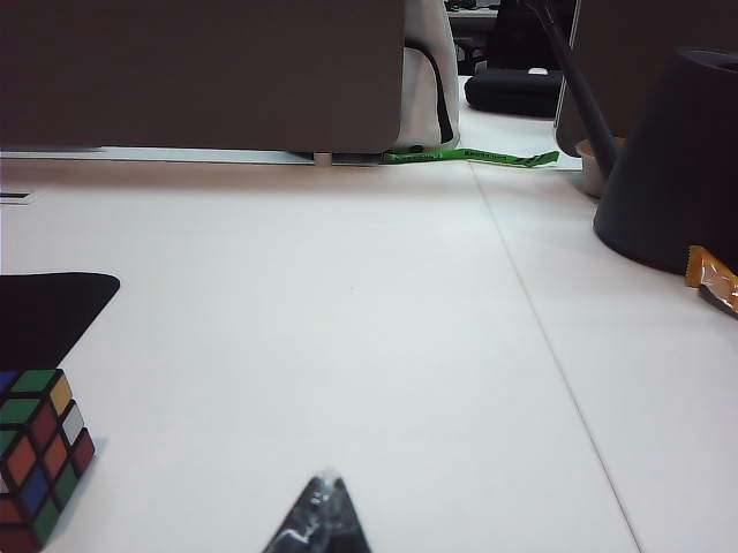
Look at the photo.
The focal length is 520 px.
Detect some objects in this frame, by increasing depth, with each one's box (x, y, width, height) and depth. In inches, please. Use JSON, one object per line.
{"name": "rubik's cube", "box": [0, 370, 95, 183], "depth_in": 9.5}
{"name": "black mouse pad", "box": [0, 273, 120, 98], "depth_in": 15.2}
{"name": "orange snack wrapper", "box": [685, 245, 53, 71], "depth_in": 16.6}
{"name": "dark gray divider panel", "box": [556, 0, 182, 156], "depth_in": 24.1}
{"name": "beige cup", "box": [574, 137, 51, 61], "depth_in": 24.2}
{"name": "dark gray divider panel", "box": [0, 0, 404, 153], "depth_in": 25.1}
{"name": "white bag", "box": [392, 0, 67, 151], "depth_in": 27.6}
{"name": "green lanyard", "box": [381, 149, 178, 18], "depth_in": 28.8}
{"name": "black case", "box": [465, 68, 98, 51], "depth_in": 37.7}

